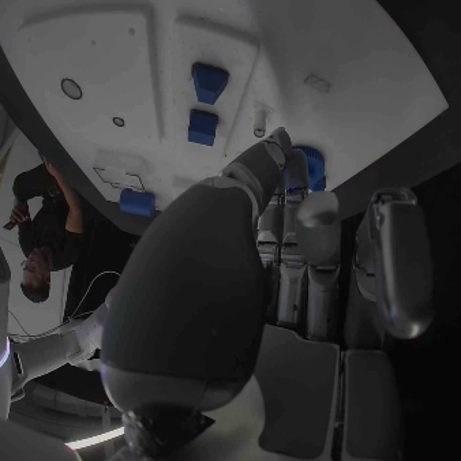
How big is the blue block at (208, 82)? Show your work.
True size ≈ 2.2 cm
Opposite edges: (203, 103), (212, 67)
Size in pixels = √((212 - 203)² + (103 - 67)²) = 37 px
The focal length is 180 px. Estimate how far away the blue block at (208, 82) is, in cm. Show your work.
Depth = focal length × true size / size in pixels = 180 × 2.2 / 37 = 10.7 cm
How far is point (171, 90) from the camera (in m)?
0.130
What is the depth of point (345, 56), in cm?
9.3
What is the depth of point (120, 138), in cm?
17.8
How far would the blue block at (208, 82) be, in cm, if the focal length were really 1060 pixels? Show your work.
Depth = focal length × true size / size in pixels = 1060 × 2.2 / 37 = 63.0 cm
